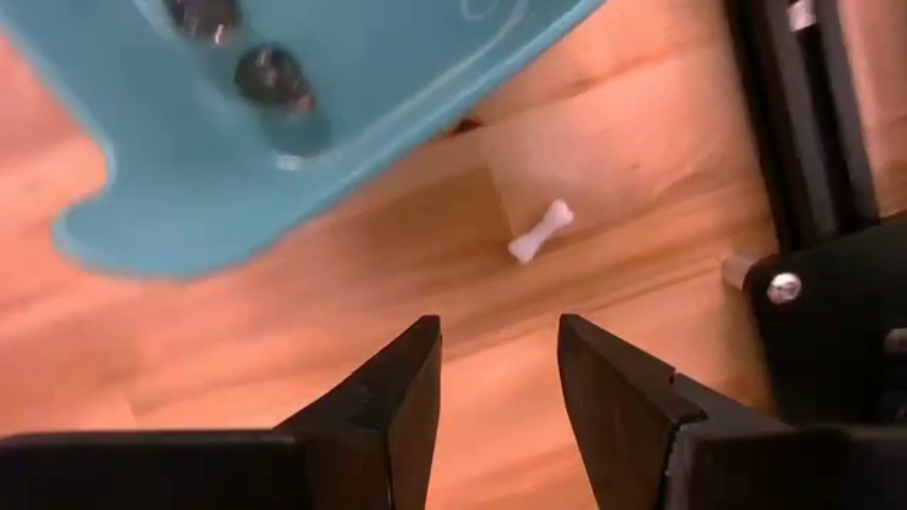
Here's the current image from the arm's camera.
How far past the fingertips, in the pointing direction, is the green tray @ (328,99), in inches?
2.7in
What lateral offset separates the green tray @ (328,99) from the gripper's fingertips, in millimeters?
left: 56mm
